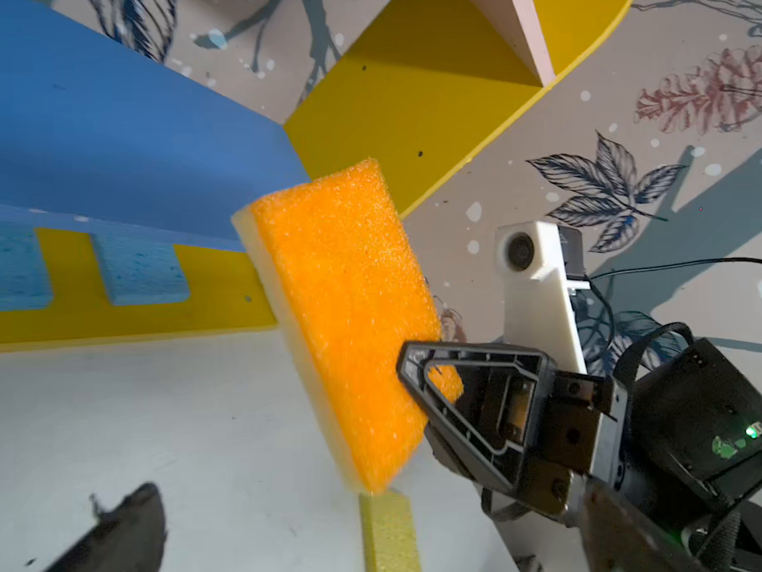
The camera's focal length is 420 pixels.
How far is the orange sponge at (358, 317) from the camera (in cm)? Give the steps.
True size ≈ 11.3 cm
Edges: (302, 185), (414, 448)
Size in the image = √((414 - 302)² + (448 - 185)²) = 286 px
Distance = focal length · true size / size in the image = 420 · 11.3 / 286 = 16.6 cm
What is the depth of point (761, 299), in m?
0.56
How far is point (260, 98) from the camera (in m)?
0.66
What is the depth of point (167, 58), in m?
0.54
